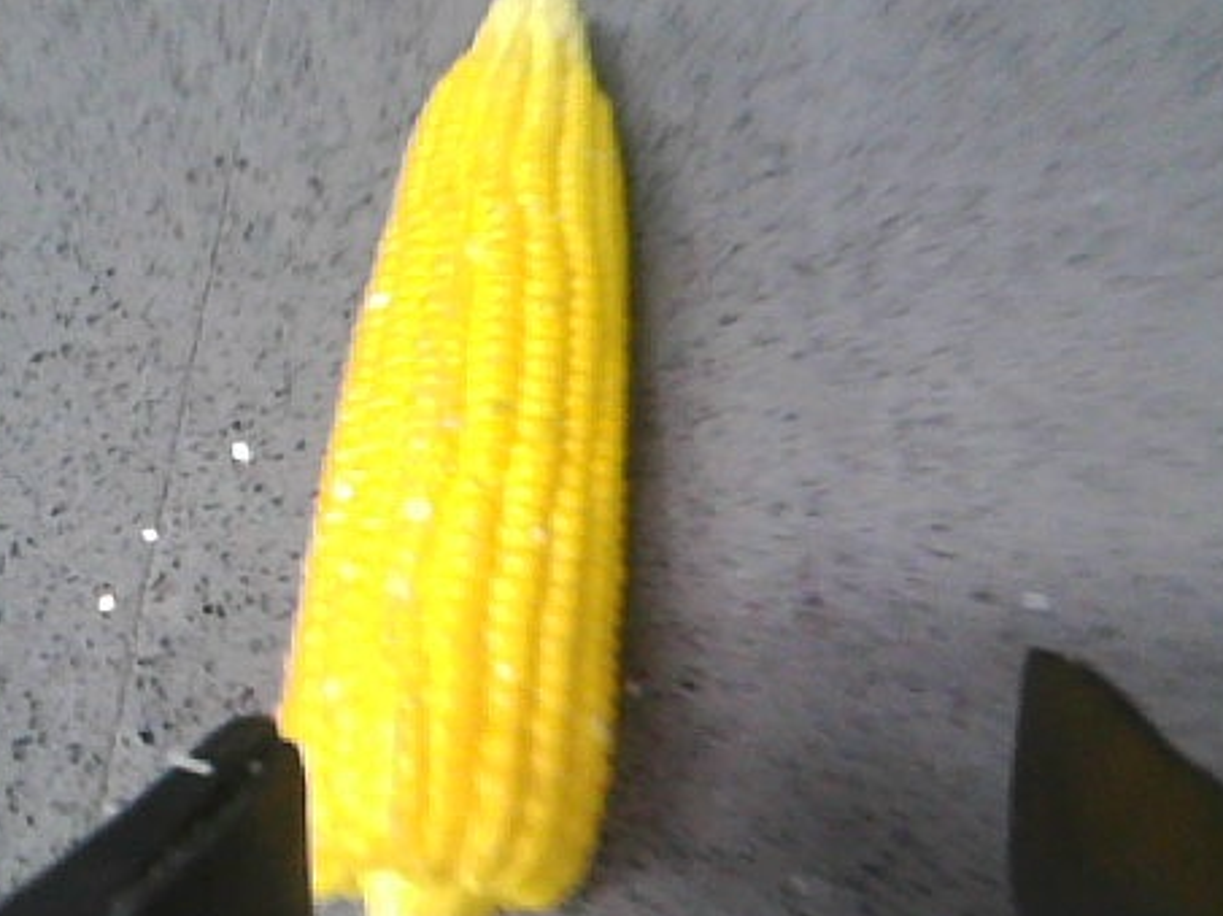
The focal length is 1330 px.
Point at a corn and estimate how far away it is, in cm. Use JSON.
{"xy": [449, 674], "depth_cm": 19.1}
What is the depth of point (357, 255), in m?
0.28
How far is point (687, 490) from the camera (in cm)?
25.2
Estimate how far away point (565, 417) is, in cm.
21.6
